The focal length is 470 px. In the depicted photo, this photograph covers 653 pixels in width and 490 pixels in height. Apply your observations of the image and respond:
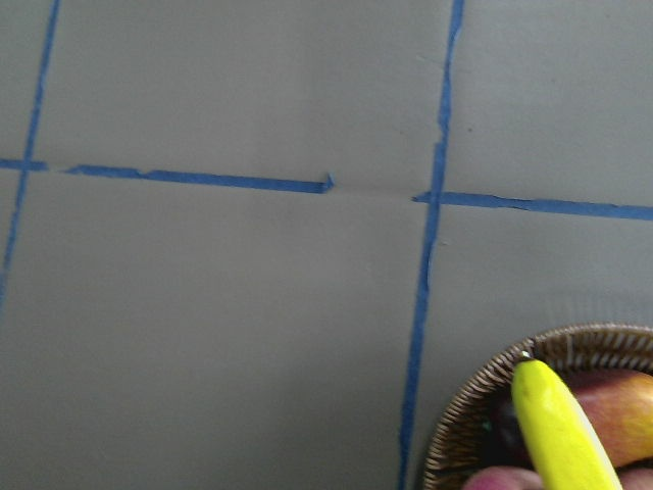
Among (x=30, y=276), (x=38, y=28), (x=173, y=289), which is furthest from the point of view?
(x=38, y=28)

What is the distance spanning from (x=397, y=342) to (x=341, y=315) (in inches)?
1.97

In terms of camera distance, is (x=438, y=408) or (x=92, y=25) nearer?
(x=438, y=408)

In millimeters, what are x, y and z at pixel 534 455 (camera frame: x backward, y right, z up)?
(-271, 119, -122)

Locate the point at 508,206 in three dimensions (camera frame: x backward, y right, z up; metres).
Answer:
(-0.372, 0.142, 0.029)

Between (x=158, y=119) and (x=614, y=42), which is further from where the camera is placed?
(x=158, y=119)

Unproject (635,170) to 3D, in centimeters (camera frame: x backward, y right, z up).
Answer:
(-35.6, 23.3, 5.5)

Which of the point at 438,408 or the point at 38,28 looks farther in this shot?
the point at 38,28

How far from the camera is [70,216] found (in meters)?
0.449

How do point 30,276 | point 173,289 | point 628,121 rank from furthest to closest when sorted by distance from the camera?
1. point 30,276
2. point 173,289
3. point 628,121

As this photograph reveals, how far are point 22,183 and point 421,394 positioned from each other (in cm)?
42.5

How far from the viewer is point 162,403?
1.350 ft

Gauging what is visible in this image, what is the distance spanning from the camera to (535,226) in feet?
1.202

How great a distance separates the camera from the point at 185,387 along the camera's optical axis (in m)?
0.409

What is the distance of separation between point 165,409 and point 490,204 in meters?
0.324

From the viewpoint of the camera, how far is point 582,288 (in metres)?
0.355

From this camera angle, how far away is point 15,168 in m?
0.467

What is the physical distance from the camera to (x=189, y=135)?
0.433 m

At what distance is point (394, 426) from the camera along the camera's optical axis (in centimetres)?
37.1

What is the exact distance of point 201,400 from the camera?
40.5cm

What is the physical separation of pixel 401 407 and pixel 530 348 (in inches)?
4.39

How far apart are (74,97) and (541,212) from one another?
1.448 ft

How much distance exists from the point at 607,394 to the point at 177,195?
36.7 cm
